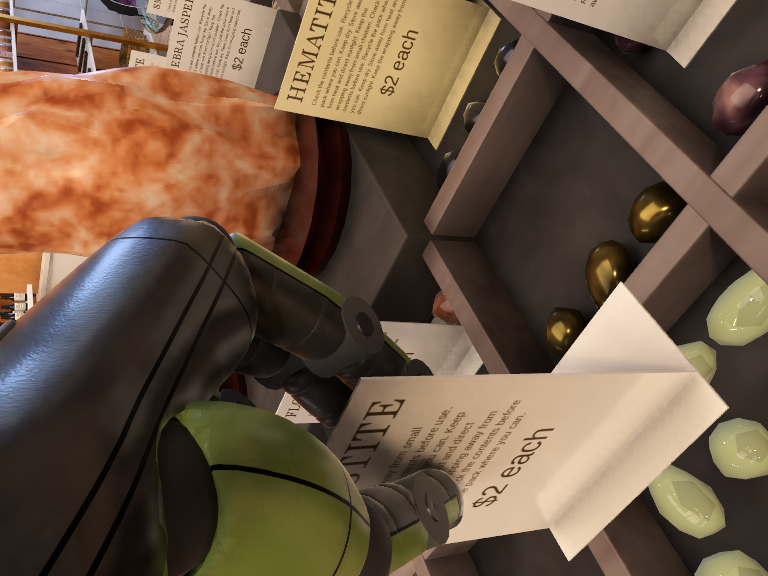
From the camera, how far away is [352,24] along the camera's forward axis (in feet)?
1.218

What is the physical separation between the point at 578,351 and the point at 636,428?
0.034 meters

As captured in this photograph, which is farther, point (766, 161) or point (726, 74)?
point (726, 74)

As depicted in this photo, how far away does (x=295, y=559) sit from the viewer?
0.343ft

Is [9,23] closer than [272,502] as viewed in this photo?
No

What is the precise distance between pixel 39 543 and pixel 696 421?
7.05 inches

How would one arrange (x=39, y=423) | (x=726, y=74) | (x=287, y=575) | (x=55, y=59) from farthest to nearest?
(x=55, y=59) → (x=726, y=74) → (x=287, y=575) → (x=39, y=423)

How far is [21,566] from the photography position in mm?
70

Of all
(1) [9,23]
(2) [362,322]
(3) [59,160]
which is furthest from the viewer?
(1) [9,23]

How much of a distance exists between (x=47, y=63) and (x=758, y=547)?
4.746 m

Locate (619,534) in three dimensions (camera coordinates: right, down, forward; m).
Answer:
(0.093, 0.097, 0.278)

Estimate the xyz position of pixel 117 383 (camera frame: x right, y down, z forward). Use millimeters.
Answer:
(-35, 12, 92)

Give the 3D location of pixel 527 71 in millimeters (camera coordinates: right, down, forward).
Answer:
(66, -100, 325)

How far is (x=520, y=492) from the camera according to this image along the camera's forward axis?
22.0 cm

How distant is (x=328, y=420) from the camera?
0.626 feet

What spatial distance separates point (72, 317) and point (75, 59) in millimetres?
4872

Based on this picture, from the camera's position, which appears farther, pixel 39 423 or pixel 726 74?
pixel 726 74

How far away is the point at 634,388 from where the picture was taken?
0.195 m

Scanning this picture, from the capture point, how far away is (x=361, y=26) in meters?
0.373

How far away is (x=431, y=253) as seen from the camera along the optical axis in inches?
14.99

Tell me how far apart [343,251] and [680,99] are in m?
0.214

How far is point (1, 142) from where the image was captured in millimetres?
354

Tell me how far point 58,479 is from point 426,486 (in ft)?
0.336
